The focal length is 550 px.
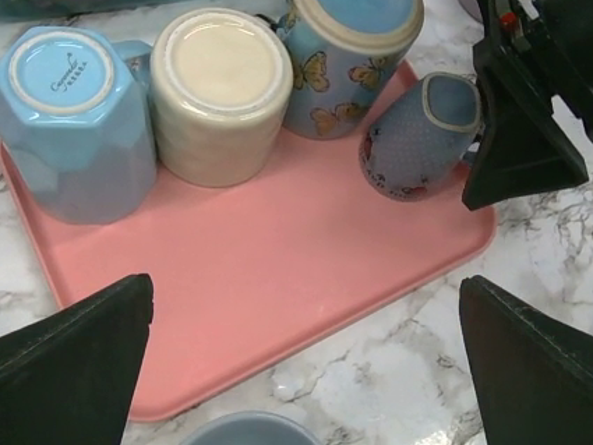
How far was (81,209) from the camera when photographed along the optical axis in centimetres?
33.5

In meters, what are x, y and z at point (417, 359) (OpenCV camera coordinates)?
(0.085, 0.095, 0.377)

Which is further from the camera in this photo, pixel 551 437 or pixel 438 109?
pixel 438 109

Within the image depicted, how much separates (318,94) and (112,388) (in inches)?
10.58

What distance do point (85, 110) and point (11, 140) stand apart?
4.2 centimetres

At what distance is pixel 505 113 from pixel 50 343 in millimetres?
258

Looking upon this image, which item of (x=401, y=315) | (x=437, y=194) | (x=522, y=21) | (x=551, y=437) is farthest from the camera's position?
(x=437, y=194)

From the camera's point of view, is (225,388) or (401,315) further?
(401,315)

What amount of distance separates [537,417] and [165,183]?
32.1cm

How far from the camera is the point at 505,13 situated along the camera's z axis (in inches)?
10.80

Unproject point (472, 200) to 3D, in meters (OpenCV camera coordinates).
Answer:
(0.114, -0.014, 0.346)

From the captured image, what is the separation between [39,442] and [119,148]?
215mm

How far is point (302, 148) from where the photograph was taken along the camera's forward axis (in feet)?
1.345

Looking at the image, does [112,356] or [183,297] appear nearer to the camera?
[112,356]

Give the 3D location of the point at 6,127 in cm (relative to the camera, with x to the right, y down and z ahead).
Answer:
(-14.1, -4.6, 27.2)

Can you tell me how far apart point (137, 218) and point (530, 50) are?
0.259m

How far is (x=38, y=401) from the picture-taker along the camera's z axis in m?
0.095

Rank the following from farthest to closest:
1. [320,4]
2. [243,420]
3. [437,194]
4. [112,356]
[437,194] > [320,4] > [243,420] > [112,356]

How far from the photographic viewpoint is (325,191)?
403 mm

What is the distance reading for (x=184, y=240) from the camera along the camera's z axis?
369 millimetres

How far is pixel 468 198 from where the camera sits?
0.347m

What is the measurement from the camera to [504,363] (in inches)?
4.36

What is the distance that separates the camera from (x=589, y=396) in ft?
0.244
